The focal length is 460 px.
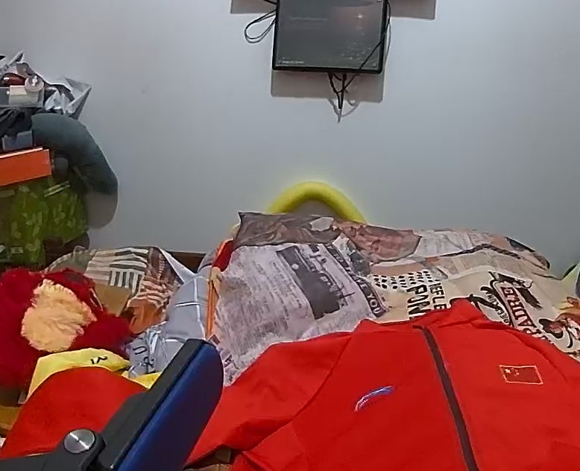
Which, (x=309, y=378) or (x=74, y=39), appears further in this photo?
(x=74, y=39)

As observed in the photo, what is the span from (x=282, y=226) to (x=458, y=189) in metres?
0.977

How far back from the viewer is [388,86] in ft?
5.226

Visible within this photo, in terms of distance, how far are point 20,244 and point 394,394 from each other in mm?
1472

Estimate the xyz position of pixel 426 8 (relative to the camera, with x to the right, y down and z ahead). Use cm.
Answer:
(46.1, -83.6, 148.0)

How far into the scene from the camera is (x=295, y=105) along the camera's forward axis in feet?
5.464

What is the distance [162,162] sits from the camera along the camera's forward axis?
5.940 feet

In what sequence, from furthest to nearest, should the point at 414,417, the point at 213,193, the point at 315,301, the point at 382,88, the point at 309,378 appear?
the point at 213,193 → the point at 382,88 → the point at 315,301 → the point at 309,378 → the point at 414,417

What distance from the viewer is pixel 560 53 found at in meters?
1.440

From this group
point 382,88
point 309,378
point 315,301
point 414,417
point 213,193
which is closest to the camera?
point 414,417

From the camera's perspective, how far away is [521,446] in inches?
17.01

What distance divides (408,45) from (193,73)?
82.6cm

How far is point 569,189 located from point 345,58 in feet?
3.430

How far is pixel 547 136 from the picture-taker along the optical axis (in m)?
1.551

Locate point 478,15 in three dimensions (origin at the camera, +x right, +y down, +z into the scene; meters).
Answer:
(0.661, -0.826, 1.454)

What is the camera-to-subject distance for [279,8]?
58.84 inches

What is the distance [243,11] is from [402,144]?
2.617 feet

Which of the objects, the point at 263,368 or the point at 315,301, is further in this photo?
the point at 315,301

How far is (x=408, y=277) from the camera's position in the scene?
901 millimetres

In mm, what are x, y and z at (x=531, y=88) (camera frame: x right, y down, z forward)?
(898, -570, 1506)

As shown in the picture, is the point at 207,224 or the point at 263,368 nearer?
the point at 263,368

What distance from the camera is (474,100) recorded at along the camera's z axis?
5.115 feet

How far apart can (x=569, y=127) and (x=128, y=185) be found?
1.827 metres
